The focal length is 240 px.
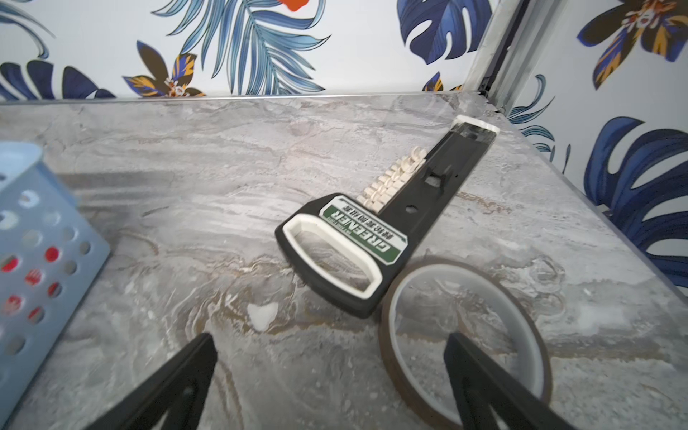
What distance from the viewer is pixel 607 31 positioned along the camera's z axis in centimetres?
26.6

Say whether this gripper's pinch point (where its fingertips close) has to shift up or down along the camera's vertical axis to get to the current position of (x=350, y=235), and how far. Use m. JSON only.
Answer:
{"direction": "up", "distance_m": 0.033}

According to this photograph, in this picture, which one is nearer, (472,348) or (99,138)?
(472,348)

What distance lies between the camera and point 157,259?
0.186 m

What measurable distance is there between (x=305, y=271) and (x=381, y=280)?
5.3 centimetres

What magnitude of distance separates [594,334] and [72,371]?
12.61 inches

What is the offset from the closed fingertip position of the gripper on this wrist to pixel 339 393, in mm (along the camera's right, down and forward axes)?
(2, 44, 38)

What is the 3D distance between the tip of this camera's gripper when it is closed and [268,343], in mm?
73

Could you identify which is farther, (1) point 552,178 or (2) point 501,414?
(1) point 552,178

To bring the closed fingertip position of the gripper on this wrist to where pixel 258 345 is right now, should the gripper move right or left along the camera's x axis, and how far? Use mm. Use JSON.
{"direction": "left", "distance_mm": 48}

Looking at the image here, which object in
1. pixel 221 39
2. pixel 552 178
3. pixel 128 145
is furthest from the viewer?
pixel 221 39

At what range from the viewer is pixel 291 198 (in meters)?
0.227

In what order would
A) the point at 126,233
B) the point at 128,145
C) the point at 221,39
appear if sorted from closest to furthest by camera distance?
the point at 126,233
the point at 128,145
the point at 221,39

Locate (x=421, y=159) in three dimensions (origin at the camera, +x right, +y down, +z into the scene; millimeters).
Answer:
(96, -54, 266)

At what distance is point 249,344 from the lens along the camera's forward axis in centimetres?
14.9

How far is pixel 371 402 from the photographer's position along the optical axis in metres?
0.131

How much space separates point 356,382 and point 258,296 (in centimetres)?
8.1

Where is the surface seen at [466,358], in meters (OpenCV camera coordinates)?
(0.045, 0.047, 0.082)

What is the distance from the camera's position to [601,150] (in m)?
0.273

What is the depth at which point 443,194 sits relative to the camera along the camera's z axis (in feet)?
0.760

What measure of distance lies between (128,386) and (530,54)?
0.540 metres

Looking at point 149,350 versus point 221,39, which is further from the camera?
point 221,39

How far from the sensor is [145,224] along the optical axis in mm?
207

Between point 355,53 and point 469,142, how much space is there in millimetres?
243

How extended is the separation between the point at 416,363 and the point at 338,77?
42.1 centimetres

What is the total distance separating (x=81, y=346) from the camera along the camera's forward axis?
147 mm

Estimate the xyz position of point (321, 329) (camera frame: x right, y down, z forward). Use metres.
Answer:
(-0.008, 0.071, 0.155)
